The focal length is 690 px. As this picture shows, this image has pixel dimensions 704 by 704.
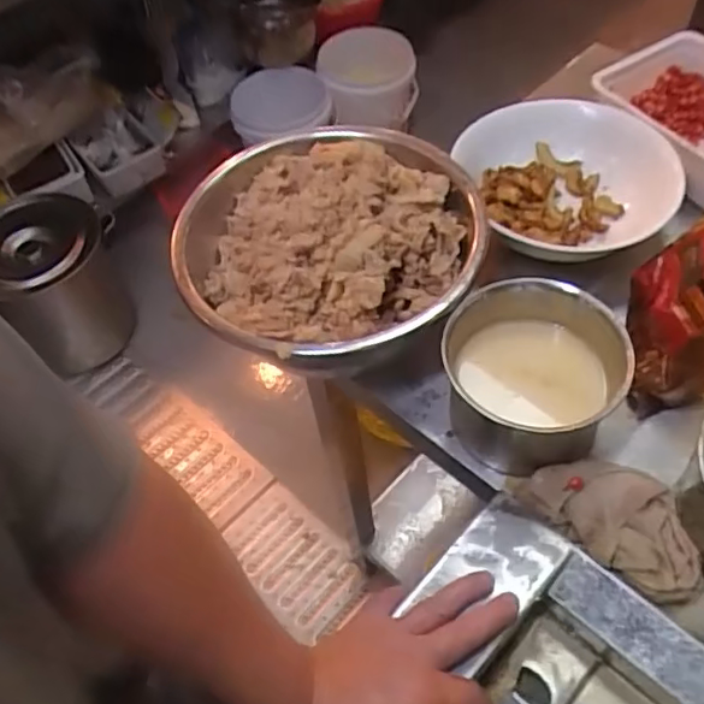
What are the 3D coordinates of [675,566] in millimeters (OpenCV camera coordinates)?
(223, 147, 479)

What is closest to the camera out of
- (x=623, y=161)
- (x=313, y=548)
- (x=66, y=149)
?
(x=623, y=161)

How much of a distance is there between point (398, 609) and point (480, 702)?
7.6cm

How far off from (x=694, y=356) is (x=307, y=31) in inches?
49.99

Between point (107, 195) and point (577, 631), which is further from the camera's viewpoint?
point (107, 195)

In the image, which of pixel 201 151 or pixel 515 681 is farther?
pixel 201 151

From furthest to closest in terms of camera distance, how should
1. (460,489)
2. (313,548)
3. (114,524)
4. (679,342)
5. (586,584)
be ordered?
(313,548)
(460,489)
(679,342)
(586,584)
(114,524)

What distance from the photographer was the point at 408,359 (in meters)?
0.701

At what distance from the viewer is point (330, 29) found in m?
1.595

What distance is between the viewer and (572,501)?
0.512 m

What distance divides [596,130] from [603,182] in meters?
0.053

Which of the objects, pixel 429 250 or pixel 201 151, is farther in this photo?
pixel 201 151

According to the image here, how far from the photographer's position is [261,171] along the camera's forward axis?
643mm

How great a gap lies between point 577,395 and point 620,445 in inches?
3.00

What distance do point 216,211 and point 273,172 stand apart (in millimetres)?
72

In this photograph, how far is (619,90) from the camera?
0.738 m

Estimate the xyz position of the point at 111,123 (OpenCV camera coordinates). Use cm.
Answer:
(-53.7, -51.1, 153.3)

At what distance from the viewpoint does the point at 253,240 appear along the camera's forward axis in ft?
2.045

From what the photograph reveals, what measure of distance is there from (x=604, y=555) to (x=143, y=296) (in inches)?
70.29

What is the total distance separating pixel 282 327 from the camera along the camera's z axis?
536mm

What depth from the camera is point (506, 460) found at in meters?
0.562

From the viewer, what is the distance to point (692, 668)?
467 mm

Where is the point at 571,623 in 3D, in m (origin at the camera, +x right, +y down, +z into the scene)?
(0.164, 0.203, 0.522)
